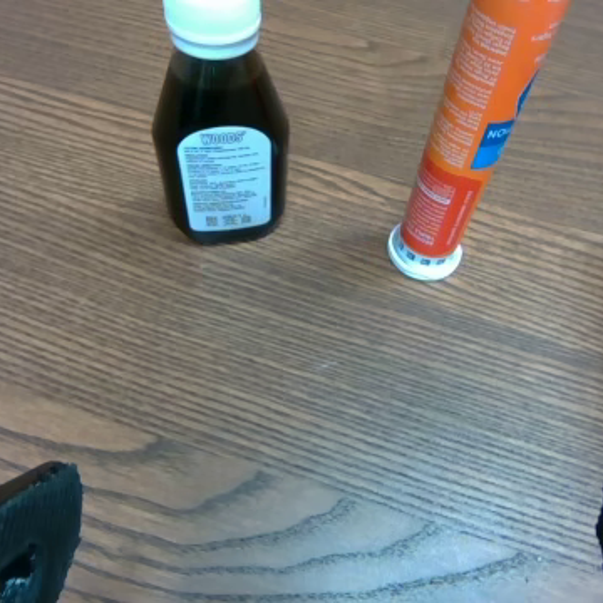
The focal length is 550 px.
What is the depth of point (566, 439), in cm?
21.3
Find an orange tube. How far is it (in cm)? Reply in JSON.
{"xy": [510, 27], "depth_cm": 15.3}
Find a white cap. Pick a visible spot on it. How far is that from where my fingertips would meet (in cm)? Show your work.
Where the fingertips would meet: at (334, 495), depth ≈ 9.5 cm
White cap: at (215, 25), depth ≈ 16.7 cm
Forward = object depth - fingertip depth = 16.7 - 9.5 = 7.2 cm
Right of the fingertips ≈ -3.7 cm
Down from the fingertips ≈ -11.9 cm
Straight-line distance = sqrt(forward^2 + right^2 + down^2) = sqrt(7.2^2 + (-3.7)^2 + (-11.9)^2) = 14.4 cm
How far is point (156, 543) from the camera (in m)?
0.176
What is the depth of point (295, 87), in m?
0.317
